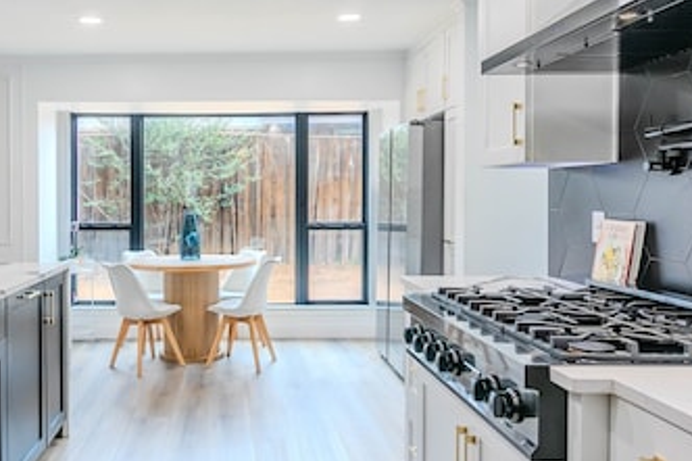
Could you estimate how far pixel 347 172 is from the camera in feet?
20.2

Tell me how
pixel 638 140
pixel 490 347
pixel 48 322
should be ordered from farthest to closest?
pixel 48 322 > pixel 638 140 > pixel 490 347

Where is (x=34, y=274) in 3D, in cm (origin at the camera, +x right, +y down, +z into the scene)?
(-147, 21, 295)

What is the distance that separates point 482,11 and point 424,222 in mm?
1814

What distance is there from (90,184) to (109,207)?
28 cm

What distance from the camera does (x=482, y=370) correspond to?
1.74 meters

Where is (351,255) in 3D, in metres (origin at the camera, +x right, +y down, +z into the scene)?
(0.02, 0.22, 6.15)

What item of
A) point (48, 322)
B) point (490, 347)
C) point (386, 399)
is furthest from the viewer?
point (386, 399)

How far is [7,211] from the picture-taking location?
4.98 m

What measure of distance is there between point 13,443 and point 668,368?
2.31 metres

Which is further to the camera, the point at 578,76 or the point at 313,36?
the point at 313,36

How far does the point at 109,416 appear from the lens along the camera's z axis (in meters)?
3.69

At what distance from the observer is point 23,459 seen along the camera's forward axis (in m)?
2.67

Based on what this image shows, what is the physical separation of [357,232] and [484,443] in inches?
173

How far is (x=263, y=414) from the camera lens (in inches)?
153

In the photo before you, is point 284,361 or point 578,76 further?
point 284,361

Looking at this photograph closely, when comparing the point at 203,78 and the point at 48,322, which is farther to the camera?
the point at 203,78

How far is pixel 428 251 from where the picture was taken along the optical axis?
14.6 ft

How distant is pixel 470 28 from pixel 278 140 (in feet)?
8.23

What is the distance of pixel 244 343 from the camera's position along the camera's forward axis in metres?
5.69

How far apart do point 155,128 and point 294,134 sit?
4.19ft

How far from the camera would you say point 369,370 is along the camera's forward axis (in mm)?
4934

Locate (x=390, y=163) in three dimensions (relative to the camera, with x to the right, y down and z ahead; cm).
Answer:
(31, -50, 511)
